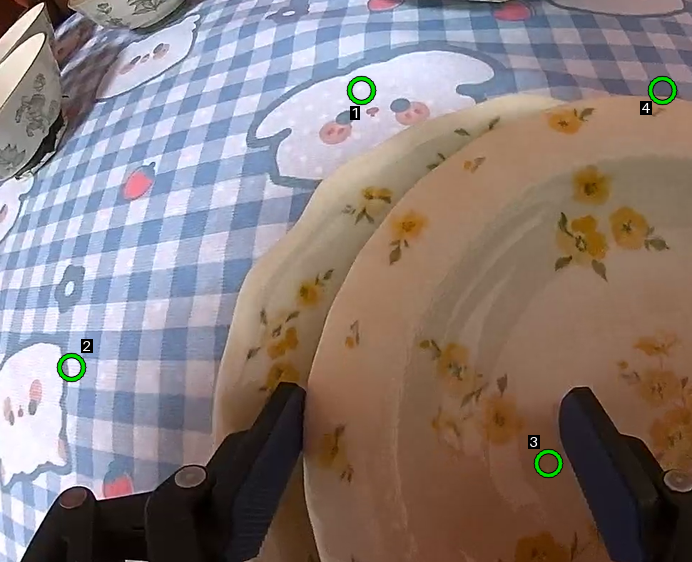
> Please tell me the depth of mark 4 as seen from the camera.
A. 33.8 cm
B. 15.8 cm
B
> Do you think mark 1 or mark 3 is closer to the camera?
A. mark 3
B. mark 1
A
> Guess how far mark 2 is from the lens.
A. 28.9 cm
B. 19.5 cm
B
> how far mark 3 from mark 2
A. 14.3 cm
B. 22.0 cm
B
